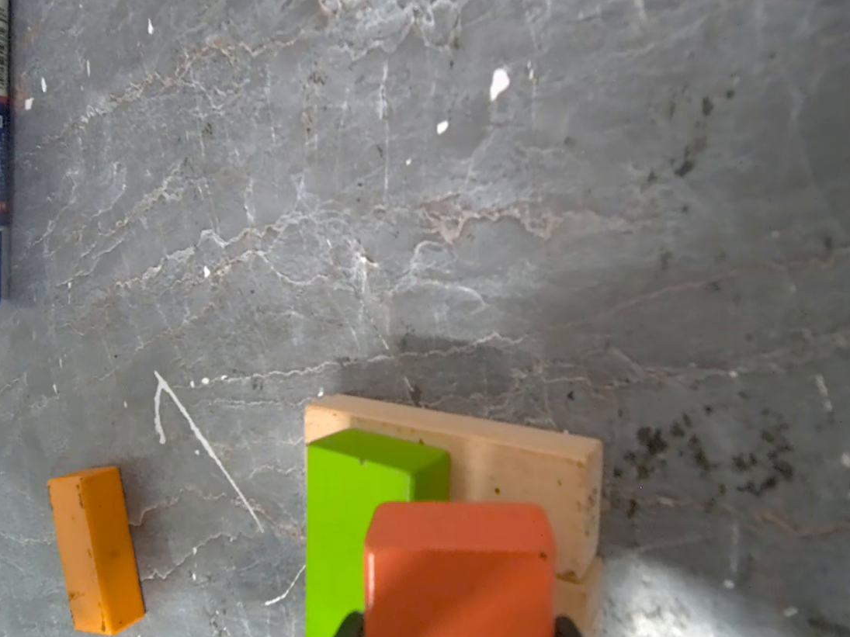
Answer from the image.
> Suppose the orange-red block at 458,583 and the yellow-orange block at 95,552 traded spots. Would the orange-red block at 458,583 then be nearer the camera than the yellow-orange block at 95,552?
No.
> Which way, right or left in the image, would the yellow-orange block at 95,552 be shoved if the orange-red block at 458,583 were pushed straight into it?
Left.
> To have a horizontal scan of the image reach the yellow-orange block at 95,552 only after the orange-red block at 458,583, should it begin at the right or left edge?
Right.
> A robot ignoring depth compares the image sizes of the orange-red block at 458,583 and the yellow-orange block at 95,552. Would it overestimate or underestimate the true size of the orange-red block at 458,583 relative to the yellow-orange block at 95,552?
Overestimate.
